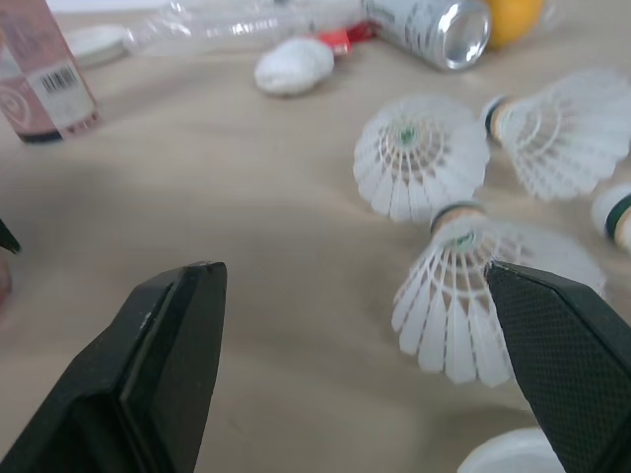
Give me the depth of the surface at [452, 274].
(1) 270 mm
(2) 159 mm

(2) 159 mm

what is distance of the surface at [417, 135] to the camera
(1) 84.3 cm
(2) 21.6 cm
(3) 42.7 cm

(2) 21.6 cm

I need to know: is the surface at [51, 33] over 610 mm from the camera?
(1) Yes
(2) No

(2) No

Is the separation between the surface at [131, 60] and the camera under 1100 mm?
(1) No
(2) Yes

(2) Yes

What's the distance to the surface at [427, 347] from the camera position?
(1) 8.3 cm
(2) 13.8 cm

(2) 13.8 cm

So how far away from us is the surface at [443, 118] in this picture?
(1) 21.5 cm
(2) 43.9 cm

(1) 21.5 cm

